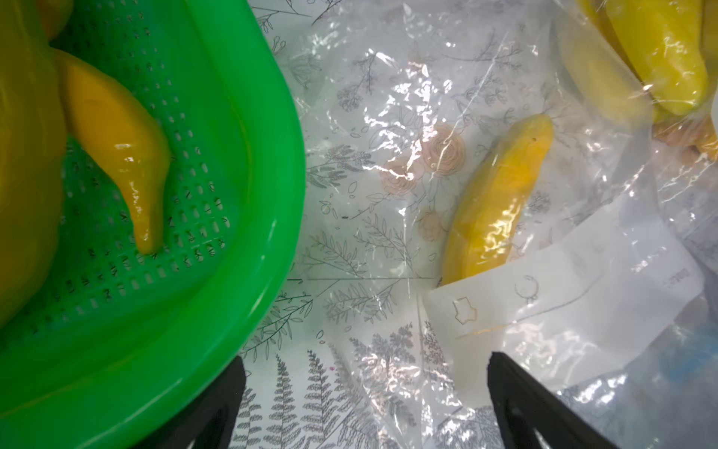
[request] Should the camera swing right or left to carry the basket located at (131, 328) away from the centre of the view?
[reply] right
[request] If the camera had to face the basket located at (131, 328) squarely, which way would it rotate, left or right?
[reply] left
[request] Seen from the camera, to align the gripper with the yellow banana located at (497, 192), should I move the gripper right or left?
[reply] right
